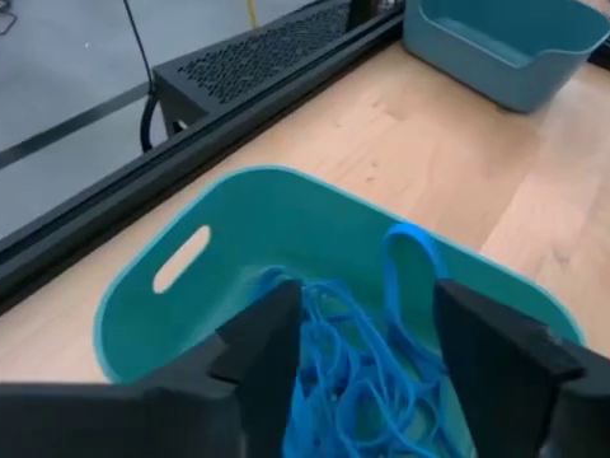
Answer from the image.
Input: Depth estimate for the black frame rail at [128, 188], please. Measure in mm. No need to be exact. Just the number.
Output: 218
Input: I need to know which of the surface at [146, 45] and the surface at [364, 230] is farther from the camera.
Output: surface at [146, 45]
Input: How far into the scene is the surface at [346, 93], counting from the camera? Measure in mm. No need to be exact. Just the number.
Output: 318
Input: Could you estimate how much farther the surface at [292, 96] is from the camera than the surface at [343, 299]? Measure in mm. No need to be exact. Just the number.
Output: 110
